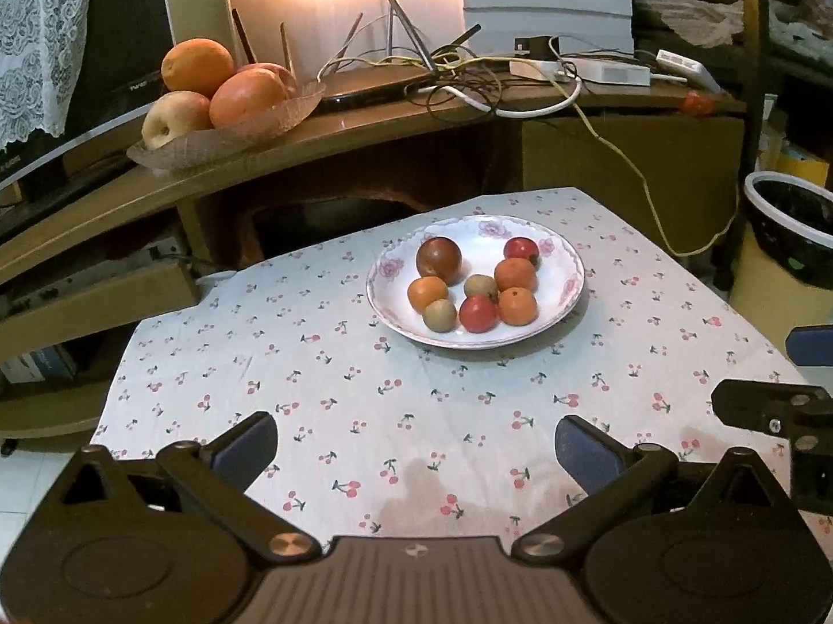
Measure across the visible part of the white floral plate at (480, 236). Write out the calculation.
Physical size ≈ 17.4 cm
Edges: (366, 282), (583, 282)
Size in the image = 583 − 366 = 217 px
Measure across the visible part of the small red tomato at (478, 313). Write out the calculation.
Physical size ≈ 2.9 cm
Edges: (458, 317), (497, 311)
Size in the image = √((497 − 458)² + (317 − 311)²) = 39 px
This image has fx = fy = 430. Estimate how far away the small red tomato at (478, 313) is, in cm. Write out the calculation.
Distance = focal length × physical size ÷ size in the image = 430 × 2.9 ÷ 39 = 32.0 cm
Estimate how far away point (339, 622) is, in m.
0.044
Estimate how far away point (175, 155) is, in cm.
34.5
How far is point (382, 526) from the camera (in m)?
0.222
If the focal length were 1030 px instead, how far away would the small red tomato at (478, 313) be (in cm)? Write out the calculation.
Distance = focal length × physical size ÷ size in the image = 1030 × 2.9 ÷ 39 = 76.6 cm
